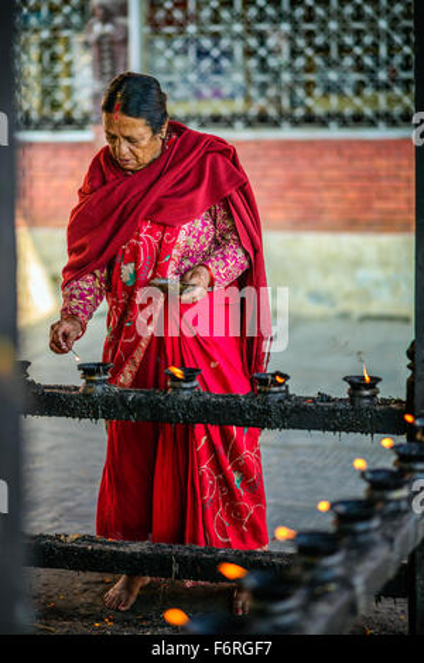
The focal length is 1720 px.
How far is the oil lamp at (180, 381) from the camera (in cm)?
515.5
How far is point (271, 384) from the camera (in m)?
5.00
